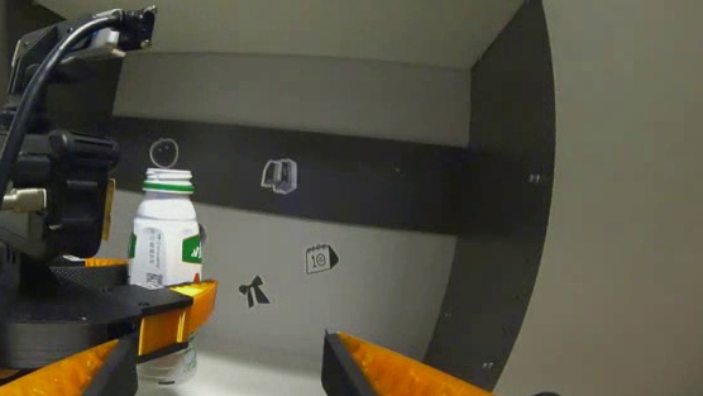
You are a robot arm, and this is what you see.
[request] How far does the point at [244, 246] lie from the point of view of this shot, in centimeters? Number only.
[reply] 47.3
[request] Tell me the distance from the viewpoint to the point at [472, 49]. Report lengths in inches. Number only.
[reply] 16.1
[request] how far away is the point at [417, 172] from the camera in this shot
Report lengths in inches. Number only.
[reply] 18.6
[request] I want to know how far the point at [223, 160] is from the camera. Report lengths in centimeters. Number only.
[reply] 47.0
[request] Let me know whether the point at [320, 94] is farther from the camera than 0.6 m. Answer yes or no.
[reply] No.
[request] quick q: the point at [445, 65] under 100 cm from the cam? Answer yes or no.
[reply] Yes.
